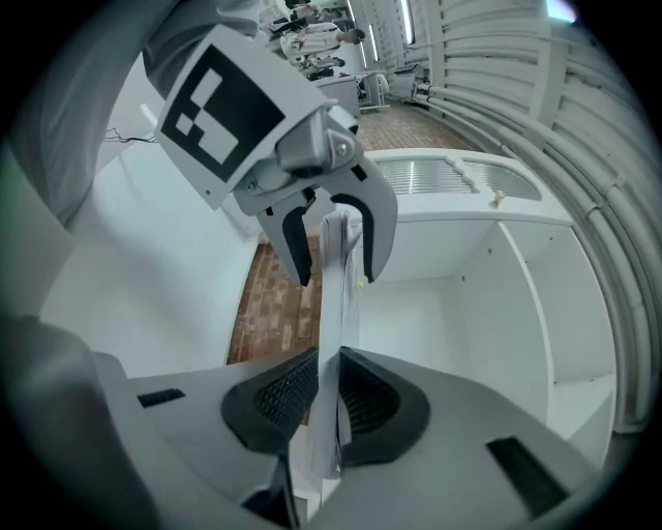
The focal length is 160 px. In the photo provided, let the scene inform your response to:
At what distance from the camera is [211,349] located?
40.6 centimetres

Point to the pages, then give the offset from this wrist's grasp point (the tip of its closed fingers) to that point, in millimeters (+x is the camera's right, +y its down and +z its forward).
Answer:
[332,341], offset (8, 4, 12)

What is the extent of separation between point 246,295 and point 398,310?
617 millimetres

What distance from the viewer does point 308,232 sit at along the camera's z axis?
0.738 metres

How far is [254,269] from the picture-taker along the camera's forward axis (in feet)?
2.319

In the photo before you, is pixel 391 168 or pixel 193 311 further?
pixel 193 311

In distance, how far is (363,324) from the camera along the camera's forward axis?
1.353 ft

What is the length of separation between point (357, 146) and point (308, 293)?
0.537 m

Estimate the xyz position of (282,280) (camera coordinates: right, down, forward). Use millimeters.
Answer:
(-202, 45, 638)

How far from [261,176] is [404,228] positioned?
24.1 cm

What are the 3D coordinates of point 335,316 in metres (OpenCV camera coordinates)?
(0.004, 0.040, 0.128)

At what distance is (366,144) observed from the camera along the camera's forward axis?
1.100 meters

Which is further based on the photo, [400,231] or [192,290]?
[192,290]

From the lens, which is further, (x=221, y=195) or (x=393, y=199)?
(x=393, y=199)

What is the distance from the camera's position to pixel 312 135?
0.061m

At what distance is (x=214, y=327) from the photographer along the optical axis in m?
0.440

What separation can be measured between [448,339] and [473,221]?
296mm

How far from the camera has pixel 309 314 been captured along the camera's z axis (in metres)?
0.537
